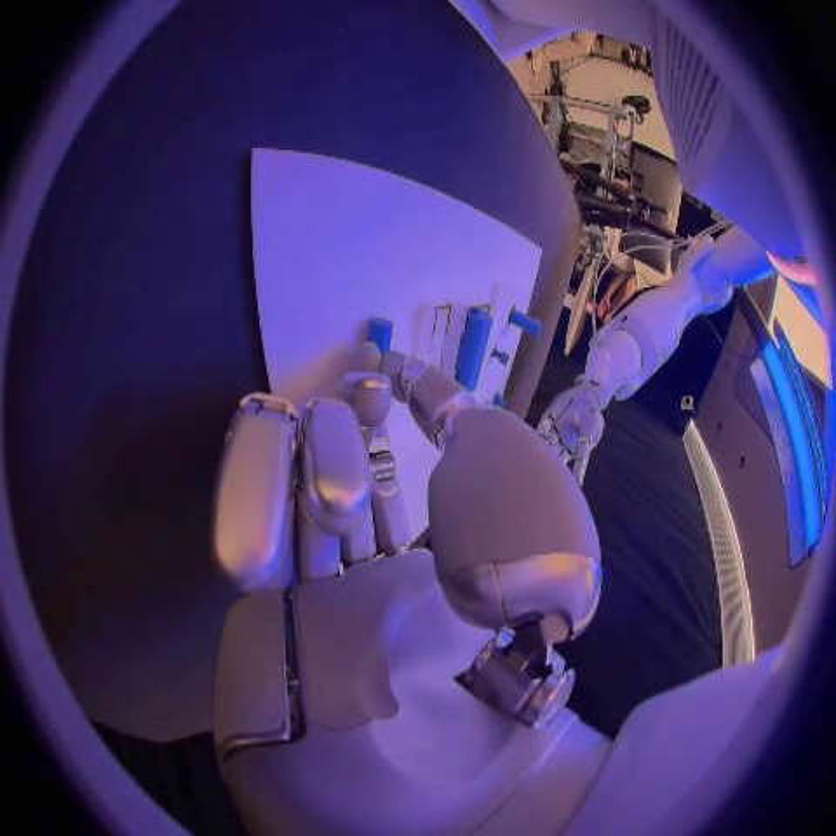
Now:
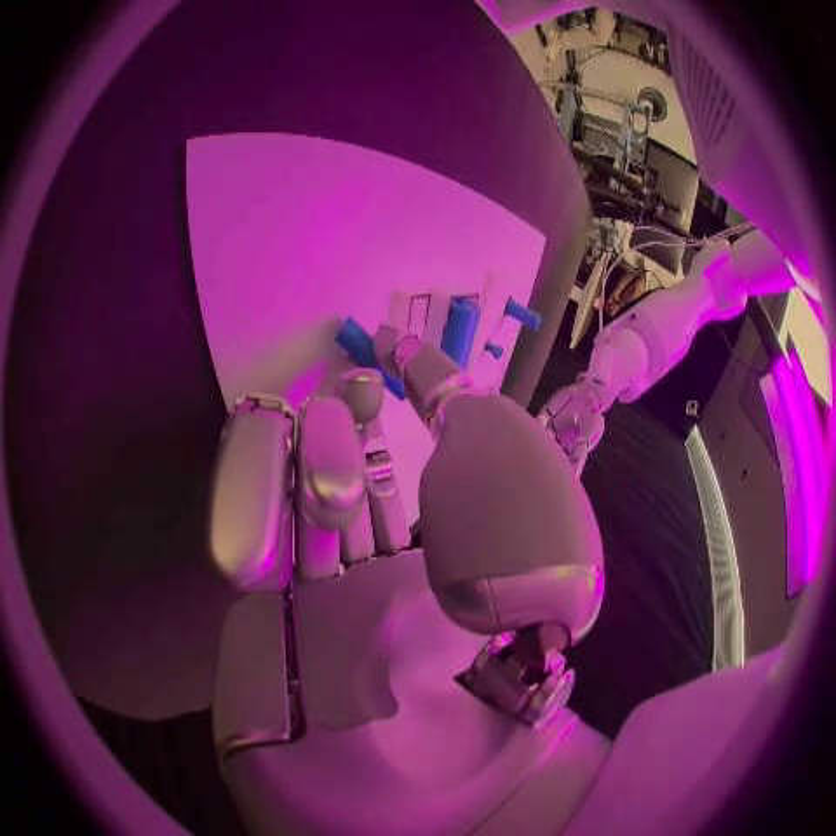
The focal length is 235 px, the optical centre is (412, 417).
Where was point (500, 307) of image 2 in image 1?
[505, 316]
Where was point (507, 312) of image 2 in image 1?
[511, 320]
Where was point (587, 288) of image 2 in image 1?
[579, 294]
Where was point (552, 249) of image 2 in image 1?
[548, 260]
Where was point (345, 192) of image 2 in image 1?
[383, 214]
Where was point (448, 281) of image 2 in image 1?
[463, 293]
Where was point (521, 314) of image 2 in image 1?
[523, 321]
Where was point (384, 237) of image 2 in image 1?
[412, 255]
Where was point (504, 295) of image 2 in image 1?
[508, 304]
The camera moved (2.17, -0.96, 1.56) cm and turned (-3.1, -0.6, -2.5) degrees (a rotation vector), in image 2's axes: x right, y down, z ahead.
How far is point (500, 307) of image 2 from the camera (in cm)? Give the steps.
Same point in image 1: (505, 316)
Lens distortion: too large to triangulate
Depth by eye ≈ 25.7 cm
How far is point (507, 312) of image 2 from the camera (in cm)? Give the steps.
Same point in image 1: (511, 320)
Lens distortion: too large to triangulate
Depth by eye ≈ 26.2 cm
